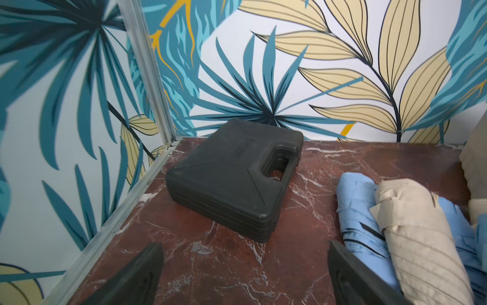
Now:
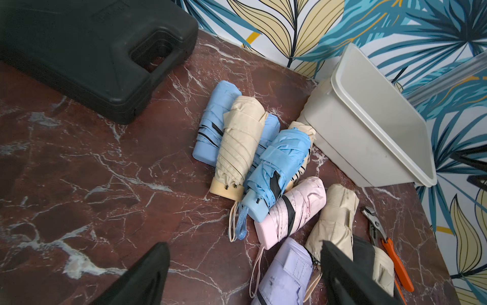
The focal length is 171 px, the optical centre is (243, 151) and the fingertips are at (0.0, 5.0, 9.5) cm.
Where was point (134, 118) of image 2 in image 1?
[271, 233]
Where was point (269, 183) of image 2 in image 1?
out of view
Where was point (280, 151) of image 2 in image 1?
out of view
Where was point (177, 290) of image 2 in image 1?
out of view
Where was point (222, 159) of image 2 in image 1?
[411, 279]
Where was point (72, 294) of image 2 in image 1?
out of view
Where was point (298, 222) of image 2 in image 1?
out of view
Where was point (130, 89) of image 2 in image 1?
[272, 201]
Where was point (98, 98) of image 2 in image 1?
[248, 218]
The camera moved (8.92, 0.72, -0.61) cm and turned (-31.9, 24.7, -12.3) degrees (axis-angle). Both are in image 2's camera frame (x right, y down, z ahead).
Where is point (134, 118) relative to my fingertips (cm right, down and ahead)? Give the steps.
In image 1: (271, 233)
Lens distortion: small
Corrected for the turn = (271, 233) rotated by (31.9, -24.7, 12.3) degrees = (188, 128)
Shift in x = 188 - 134 = 54 px
Pixels from centre = 188 - 243 = -55 px
Depth = (focal length * move right - pixels from centre * move ahead) / shift = (171 * 8.92 - (-55) * (-0.61)) / 54 = (1525.32 - 33.55) / 54 = 1491.77 / 54 = 27.6 cm
Right of the camera ~ -17.5 cm
Down from the camera ~ -5.1 cm
Offset = (right, down, depth) - fingertips = (-17.5, -5.1, 27.6) - (0.0, 5.0, 9.5) = (-17.5, -10.1, 18.1) cm
Is that point where the fingertips would close? no
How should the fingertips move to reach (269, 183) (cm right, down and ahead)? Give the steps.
In image 1: out of view, so can't triangulate
Depth by eye ~ 25.1 cm
Right of the camera ~ 4.0 cm
Down from the camera ~ 4.3 cm
Offset = (right, down, depth) - fingertips = (4.0, 4.3, 25.1) - (0.0, 5.0, 9.5) = (4.0, -0.7, 15.6) cm
Is that point where the fingertips would close? no
